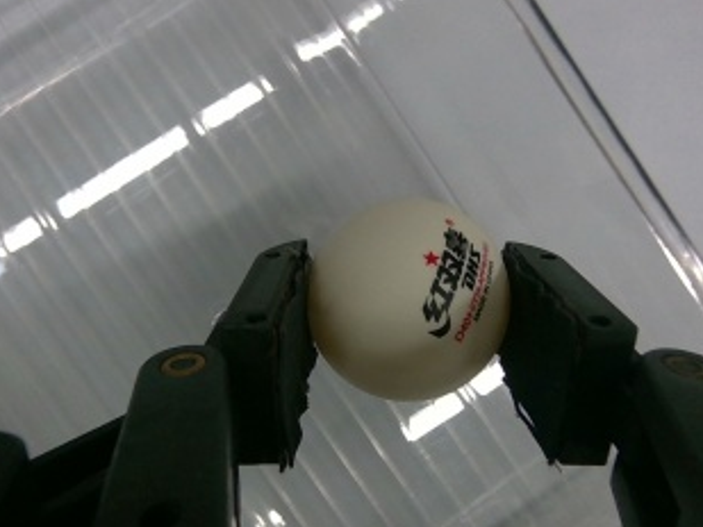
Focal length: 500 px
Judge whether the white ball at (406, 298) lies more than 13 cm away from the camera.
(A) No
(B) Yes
(A)
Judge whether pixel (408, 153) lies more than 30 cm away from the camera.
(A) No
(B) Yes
(A)
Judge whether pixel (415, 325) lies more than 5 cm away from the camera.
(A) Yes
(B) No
(A)
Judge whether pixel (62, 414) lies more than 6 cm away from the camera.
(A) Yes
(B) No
(A)
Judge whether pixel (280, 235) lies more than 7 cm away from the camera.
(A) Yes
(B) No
(A)
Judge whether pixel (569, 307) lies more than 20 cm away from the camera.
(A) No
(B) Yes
(A)
